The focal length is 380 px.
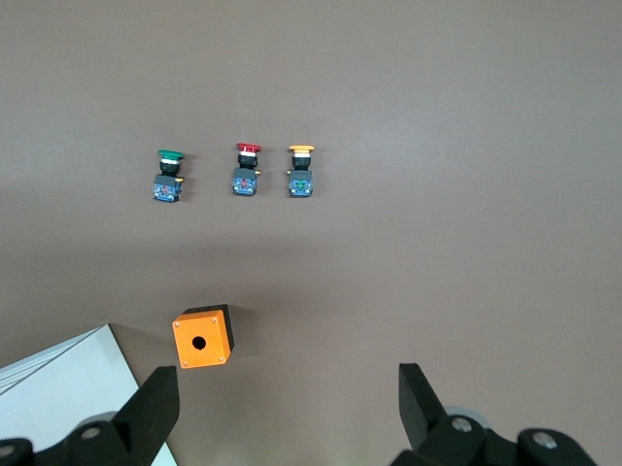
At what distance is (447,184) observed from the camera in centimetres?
59.8

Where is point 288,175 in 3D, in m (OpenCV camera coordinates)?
(-0.040, -0.095, 0.604)

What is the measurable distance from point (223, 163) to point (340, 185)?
0.19 m

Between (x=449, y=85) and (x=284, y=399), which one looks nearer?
(x=449, y=85)

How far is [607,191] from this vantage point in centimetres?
59.1

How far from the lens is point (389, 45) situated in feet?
1.87

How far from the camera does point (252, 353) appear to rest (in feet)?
2.12

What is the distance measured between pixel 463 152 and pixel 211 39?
43.0 cm

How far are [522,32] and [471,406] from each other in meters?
0.61

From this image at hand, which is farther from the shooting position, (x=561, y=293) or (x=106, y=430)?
(x=561, y=293)

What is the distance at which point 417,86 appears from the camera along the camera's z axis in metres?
0.58

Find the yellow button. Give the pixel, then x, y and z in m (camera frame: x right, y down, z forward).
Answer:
(301, 174), at (-0.017, -0.092, 0.575)

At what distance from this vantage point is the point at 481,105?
1.900 feet

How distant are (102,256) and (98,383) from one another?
0.665 feet

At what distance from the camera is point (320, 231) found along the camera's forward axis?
0.61 meters

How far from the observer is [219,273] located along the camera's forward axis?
62.9 centimetres

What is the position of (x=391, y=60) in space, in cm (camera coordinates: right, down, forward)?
(12.0, -26.7, 57.4)
